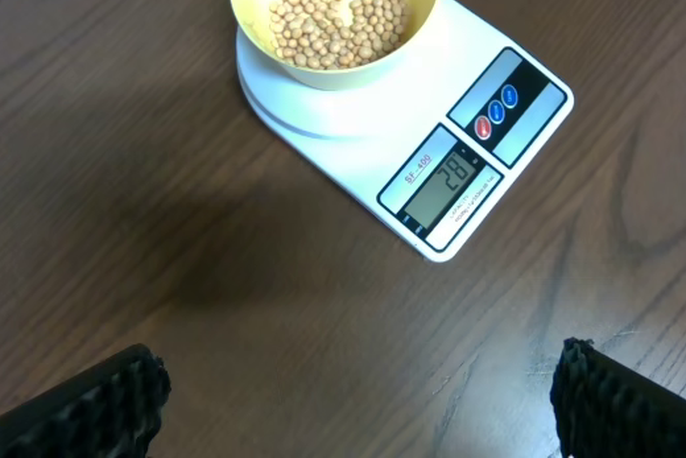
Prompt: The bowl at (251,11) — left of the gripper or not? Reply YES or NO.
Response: YES

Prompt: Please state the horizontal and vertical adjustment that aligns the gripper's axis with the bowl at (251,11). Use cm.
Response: 6.5 cm to the left, 7.3 cm up

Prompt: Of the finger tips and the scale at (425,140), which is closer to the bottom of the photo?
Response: the finger tips

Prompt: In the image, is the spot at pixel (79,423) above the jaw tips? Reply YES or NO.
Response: NO

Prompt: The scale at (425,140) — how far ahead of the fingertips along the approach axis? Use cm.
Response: 20.4 cm

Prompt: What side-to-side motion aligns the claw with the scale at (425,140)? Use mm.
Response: 42 mm to the right

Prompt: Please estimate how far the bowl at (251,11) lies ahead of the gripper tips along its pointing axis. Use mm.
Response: 209 mm

